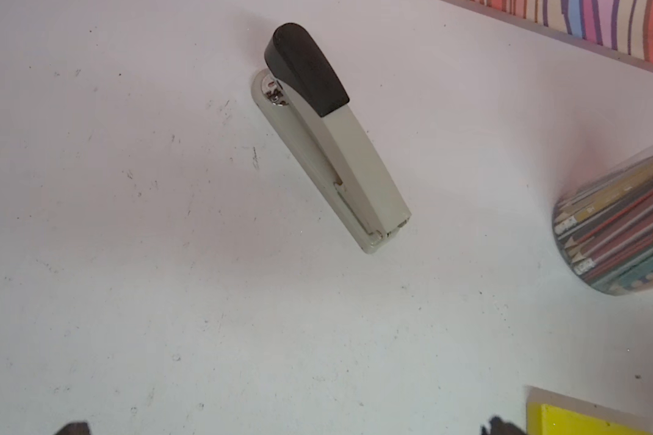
Input: Need depth of the grey stapler at (297, 90) from the camera. Roughly is fine.
Output: approximately 10 in
Input: The grey stapler at (297, 90) length? Roughly is fine.
Output: approximately 5 in
